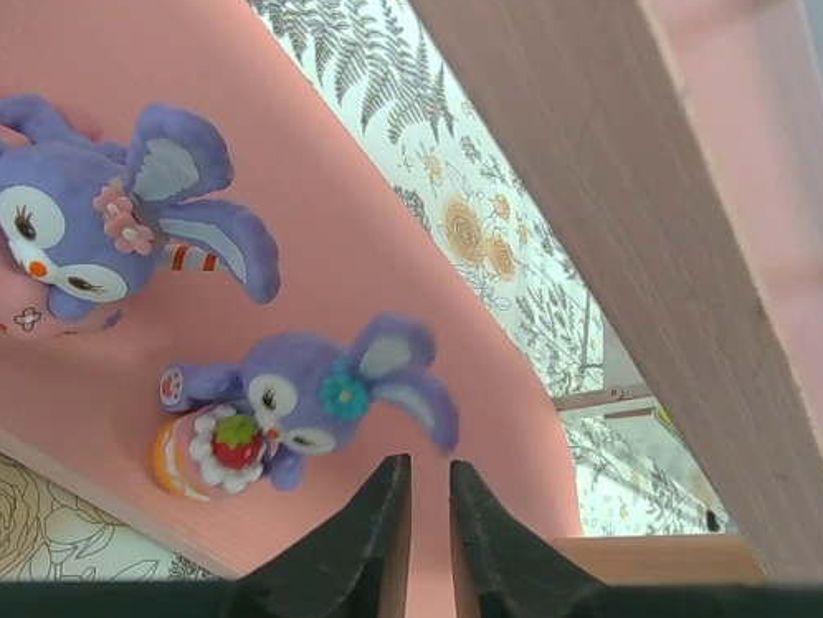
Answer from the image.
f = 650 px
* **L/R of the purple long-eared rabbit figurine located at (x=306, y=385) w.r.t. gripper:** Left
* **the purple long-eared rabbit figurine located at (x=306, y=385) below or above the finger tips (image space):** Above
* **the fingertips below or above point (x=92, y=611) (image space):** Above
